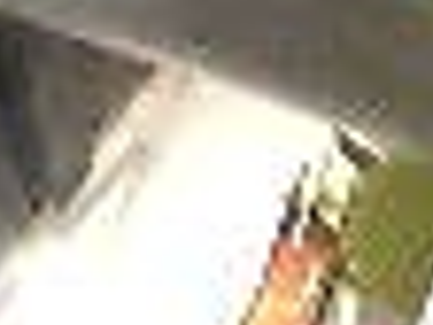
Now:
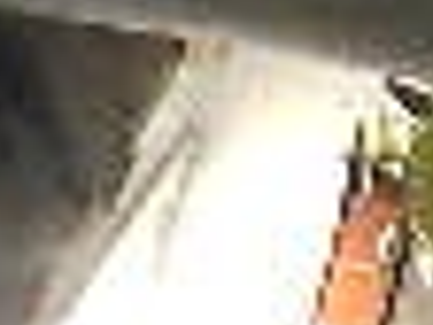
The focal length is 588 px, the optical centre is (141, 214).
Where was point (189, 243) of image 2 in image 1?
[127, 248]
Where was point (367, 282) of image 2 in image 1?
[290, 319]
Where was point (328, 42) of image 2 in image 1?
[291, 92]
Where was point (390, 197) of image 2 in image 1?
[322, 244]
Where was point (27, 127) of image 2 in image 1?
[1, 120]
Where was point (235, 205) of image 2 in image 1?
[175, 227]
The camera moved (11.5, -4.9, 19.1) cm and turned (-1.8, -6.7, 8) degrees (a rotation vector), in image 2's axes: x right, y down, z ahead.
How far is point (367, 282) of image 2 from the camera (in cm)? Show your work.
Same point in image 1: (290, 319)
Lens distortion: too large to triangulate
Estimated depth ≈ 483.7 cm
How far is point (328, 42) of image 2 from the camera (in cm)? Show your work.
Same point in image 1: (291, 92)
Lens distortion: too large to triangulate
Estimated depth ≈ 158.2 cm
